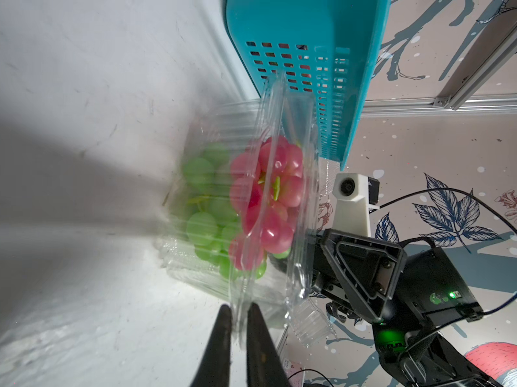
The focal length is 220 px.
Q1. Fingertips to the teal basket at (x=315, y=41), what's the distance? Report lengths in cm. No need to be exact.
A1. ~16 cm

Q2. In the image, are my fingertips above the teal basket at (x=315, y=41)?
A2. no

